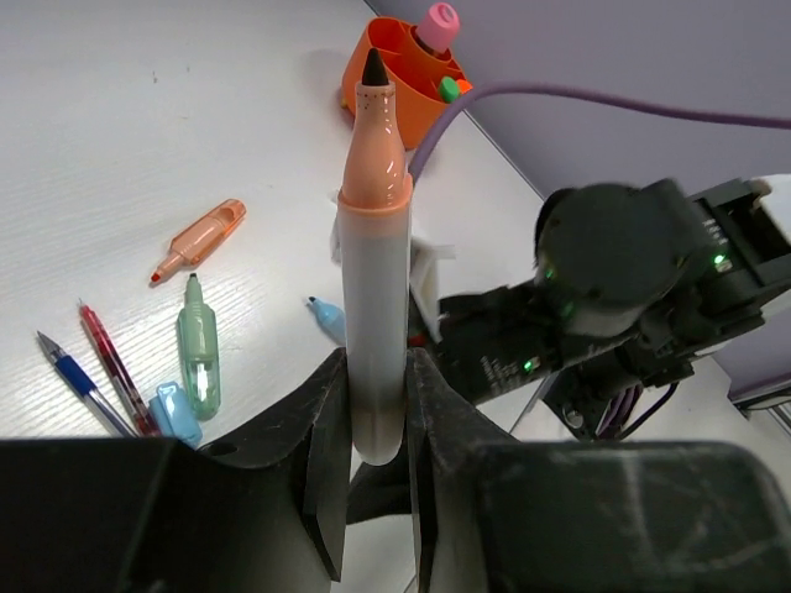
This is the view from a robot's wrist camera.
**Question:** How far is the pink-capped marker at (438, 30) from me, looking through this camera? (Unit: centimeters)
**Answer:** Roughly 54.1 centimeters from the viewpoint.

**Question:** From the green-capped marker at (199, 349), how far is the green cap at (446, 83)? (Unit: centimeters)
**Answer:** That's roughly 40.5 centimeters.

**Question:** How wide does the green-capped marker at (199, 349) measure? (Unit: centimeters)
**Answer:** Just about 2.6 centimeters.

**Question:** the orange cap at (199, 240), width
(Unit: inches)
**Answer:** I'd say 1.1 inches.

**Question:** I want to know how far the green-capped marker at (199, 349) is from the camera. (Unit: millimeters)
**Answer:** It's 357 millimeters away.

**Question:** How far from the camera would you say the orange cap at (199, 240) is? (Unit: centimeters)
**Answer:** It's about 40.2 centimeters away.

